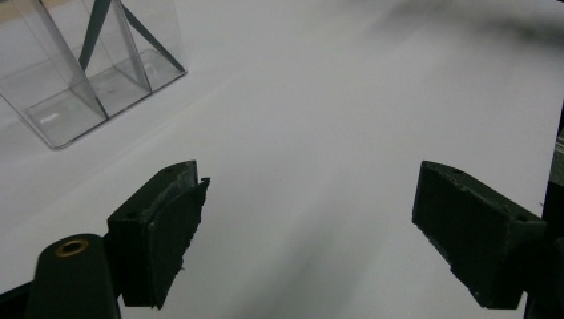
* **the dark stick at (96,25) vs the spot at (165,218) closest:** The spot at (165,218).
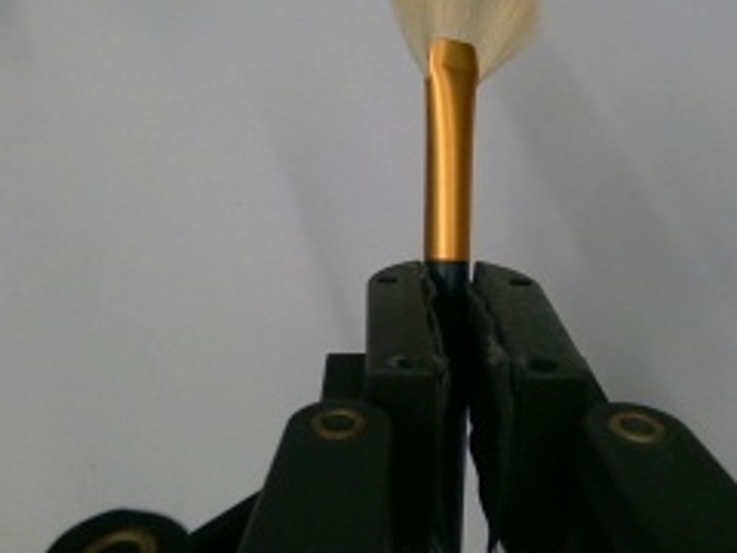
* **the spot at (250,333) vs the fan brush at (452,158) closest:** The fan brush at (452,158).
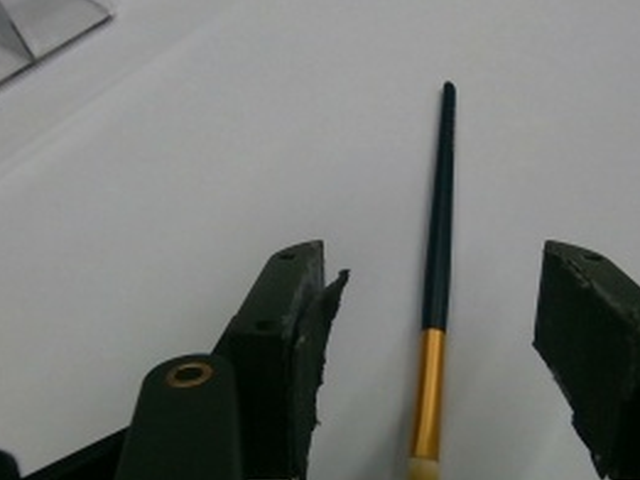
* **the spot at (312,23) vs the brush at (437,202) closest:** The brush at (437,202).
